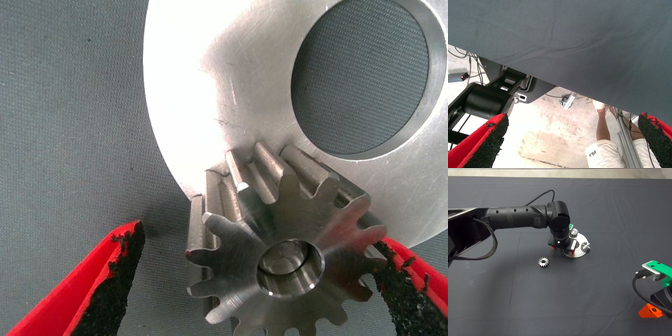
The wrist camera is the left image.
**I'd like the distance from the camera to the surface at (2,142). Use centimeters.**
About 8.8cm.

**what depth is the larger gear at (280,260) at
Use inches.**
It's about 2.9in away.

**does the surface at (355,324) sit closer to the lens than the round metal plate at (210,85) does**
no

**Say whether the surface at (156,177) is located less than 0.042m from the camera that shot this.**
no

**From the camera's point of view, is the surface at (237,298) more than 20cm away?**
no

